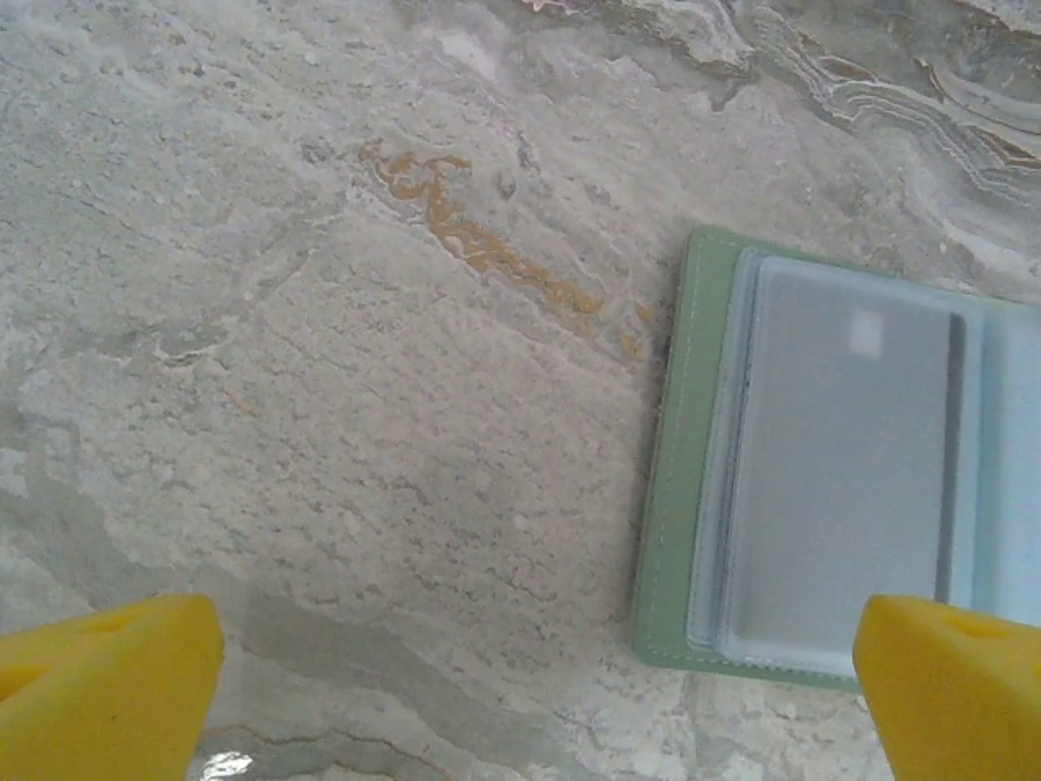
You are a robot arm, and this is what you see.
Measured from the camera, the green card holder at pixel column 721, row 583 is 14.6 centimetres away.
